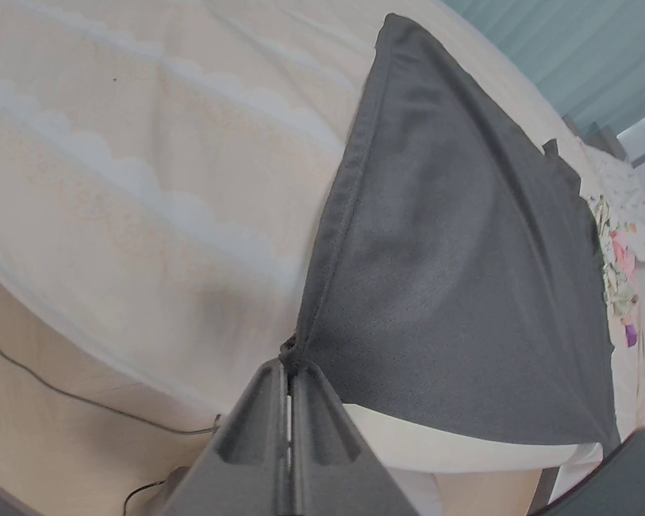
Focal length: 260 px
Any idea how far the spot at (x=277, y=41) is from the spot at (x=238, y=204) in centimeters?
15.1 centimeters
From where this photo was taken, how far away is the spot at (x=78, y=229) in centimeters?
7.5 centimeters
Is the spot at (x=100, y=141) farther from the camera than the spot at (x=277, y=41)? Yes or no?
no
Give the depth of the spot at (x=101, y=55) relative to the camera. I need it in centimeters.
8.9 centimeters
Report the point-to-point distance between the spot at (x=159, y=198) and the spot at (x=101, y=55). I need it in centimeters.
11.4 centimeters
